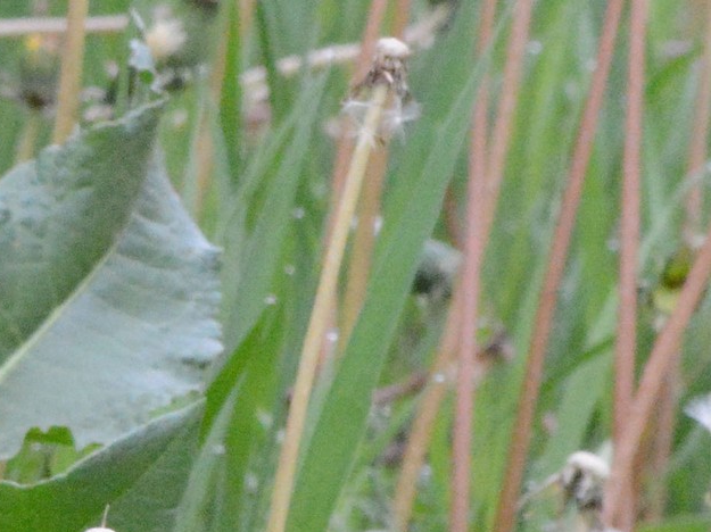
> Could you estimate how far the dandelion puff at [391, 96] is from the camera? Use a full sentence.
The camera's distance to the dandelion puff at [391, 96] comes out to 59.0 centimetres.
> Give me the range from the camera to the point at [149, 297]. Use a full sentence.
Along the camera's viewing axis, the point at [149, 297] is 76.8 centimetres out.
> For this image, determine the depth of the point at [117, 337]. Use a full sentence.
The camera's distance to the point at [117, 337] comes out to 76.3 centimetres.
> how far the dandelion puff at [391, 96] from the point at [122, 296]
Use a full sentence.
A straight line from the dandelion puff at [391, 96] to the point at [122, 296] would be 19.2 centimetres long.
> Taking depth into account, what's the distance between the point at [117, 337] and the point at [149, 297]? Use a full sentence.
The distance from the point at [117, 337] to the point at [149, 297] is 1.6 centimetres.
> Looking at this photo, what's the depth of the point at [85, 290]? Use a full sentence.
The camera sees the point at [85, 290] at a depth of 77.8 centimetres.
